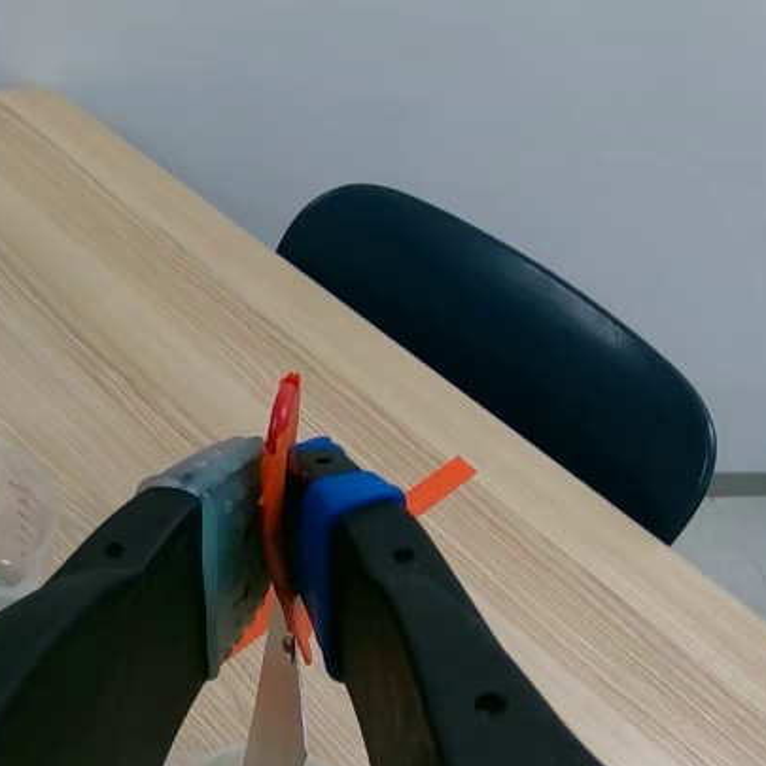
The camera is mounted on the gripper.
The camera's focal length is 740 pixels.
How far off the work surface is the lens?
It's 37.8 cm up.
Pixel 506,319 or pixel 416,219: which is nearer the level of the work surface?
It's pixel 506,319.
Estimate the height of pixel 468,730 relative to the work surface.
It's 32.0 cm up.
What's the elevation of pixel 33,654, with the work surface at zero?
Its height is 31.1 cm.
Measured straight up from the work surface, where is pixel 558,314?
Its height is 5.9 cm.
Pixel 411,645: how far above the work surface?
It's 31.4 cm up.
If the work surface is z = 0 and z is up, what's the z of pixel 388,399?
It's 0.0 cm up.
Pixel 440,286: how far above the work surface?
Its height is 3.4 cm.
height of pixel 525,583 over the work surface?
It's 0.0 cm up.
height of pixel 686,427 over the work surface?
It's 5.5 cm up.
